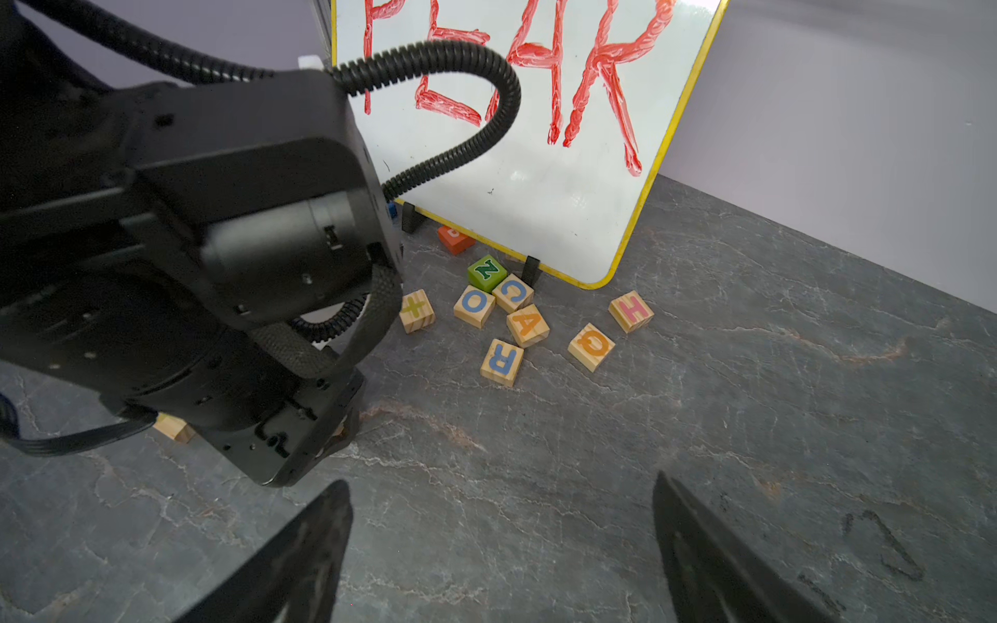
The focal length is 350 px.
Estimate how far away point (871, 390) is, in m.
0.32
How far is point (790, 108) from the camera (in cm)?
37.9
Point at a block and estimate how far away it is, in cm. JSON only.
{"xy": [527, 325], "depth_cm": 32.5}
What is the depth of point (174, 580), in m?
0.23
